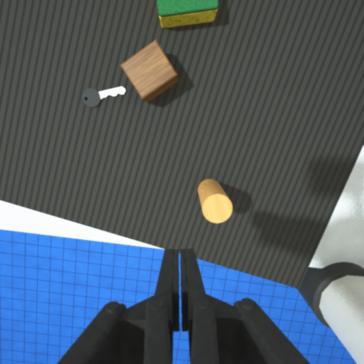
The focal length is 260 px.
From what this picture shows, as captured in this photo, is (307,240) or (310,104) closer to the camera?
(310,104)

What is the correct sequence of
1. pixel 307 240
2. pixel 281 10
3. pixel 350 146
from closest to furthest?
pixel 281 10
pixel 350 146
pixel 307 240

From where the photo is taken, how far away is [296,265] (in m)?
0.346

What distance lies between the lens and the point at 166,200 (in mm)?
330

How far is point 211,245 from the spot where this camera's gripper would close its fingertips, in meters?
0.207

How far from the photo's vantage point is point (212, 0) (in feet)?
0.832

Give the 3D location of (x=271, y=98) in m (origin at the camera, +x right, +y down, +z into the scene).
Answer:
(0.105, -0.098, 0.305)

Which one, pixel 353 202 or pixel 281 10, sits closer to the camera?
pixel 281 10

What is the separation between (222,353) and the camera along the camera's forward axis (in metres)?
0.088

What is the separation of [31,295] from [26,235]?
0.287 m

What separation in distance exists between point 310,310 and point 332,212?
3.480 ft

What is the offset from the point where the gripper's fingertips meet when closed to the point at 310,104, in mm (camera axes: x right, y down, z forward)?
(152, -136, 164)

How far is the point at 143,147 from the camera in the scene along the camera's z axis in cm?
31.7

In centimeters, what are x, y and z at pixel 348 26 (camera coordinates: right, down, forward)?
(18.5, -17.3, 28.9)

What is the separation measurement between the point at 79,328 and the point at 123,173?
117.3 cm

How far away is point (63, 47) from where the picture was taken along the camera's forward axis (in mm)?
296

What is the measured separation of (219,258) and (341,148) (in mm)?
204

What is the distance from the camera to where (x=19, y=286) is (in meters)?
1.152

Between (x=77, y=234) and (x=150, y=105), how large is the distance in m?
0.190

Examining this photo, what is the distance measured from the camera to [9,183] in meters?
0.327

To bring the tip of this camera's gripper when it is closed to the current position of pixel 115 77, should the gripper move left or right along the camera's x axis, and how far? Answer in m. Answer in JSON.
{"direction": "left", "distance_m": 0.075}

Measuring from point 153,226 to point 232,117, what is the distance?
168 mm

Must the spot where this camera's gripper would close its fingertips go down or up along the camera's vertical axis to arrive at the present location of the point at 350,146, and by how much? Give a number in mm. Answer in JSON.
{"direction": "up", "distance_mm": 88}

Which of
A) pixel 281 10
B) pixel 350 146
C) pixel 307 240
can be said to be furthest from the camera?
pixel 307 240

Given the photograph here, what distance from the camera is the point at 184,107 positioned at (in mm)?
308

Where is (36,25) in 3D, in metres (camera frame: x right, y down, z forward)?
(-0.163, -0.175, 0.291)
